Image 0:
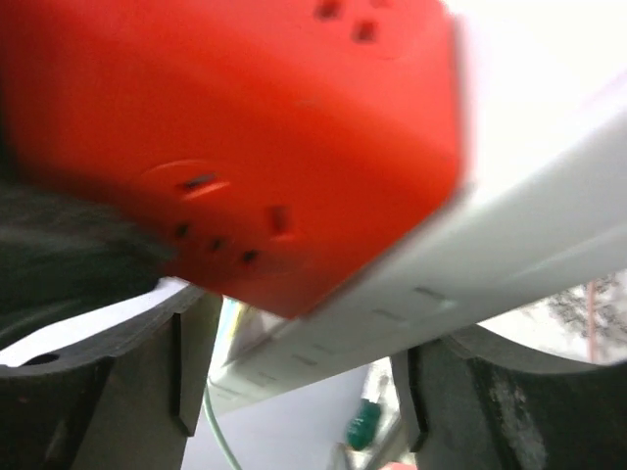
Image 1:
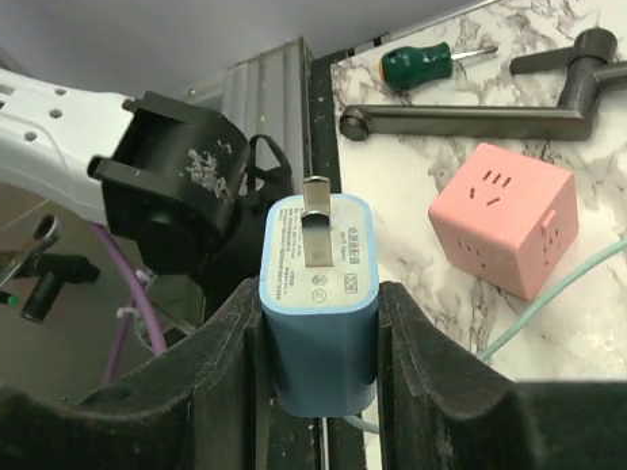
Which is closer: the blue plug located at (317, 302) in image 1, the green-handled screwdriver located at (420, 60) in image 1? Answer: the blue plug
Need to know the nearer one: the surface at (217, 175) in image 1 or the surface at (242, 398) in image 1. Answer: the surface at (242, 398) in image 1
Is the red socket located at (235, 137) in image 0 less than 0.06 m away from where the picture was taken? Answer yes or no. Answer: yes
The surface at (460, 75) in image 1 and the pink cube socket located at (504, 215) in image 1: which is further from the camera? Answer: the surface at (460, 75) in image 1
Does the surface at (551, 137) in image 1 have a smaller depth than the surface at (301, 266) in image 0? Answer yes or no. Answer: no
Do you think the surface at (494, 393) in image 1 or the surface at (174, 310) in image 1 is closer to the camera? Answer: the surface at (494, 393) in image 1
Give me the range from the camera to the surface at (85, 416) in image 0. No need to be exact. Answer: 0.06 m
